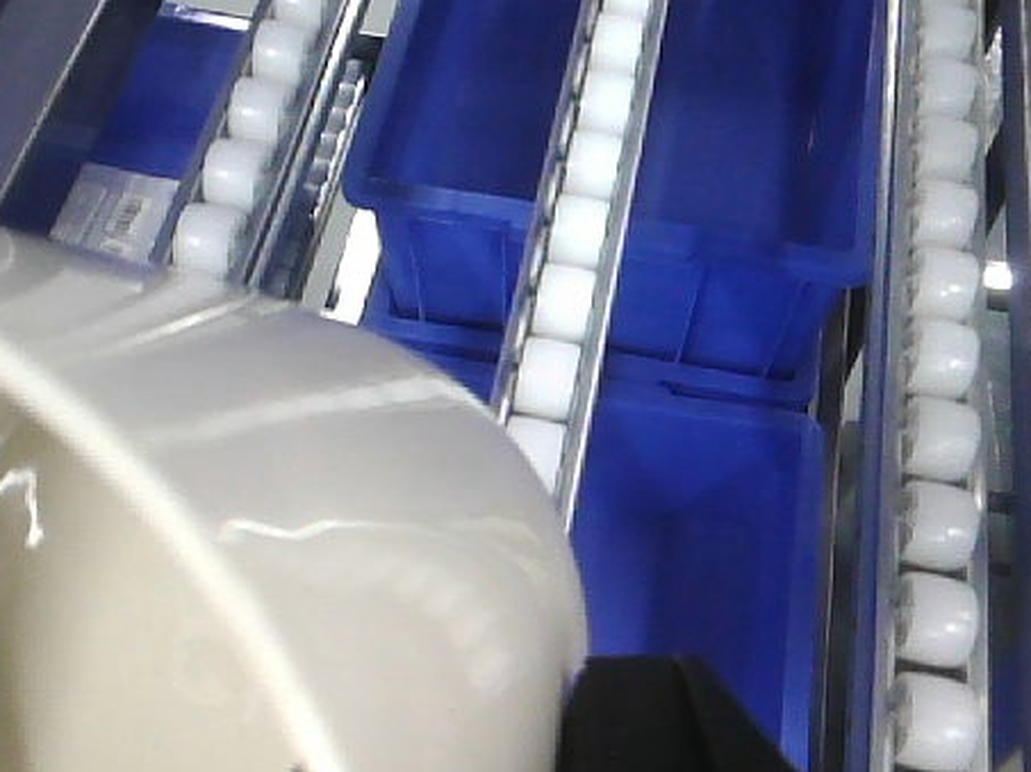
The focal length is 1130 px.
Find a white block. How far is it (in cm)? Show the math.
Position in the image: (547, 379)
Edges: (517, 372), (575, 384)
Size in the image = sqrt((575 - 517)**2 + (384 - 372)**2) = 59 px
Actual size ~ 2.2 cm
Distance = focal length * actual size / size in the image = 1130 * 2.2 / 59 = 42.1 cm
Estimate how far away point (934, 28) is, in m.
0.509
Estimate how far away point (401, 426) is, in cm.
10.5
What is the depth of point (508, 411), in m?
0.429
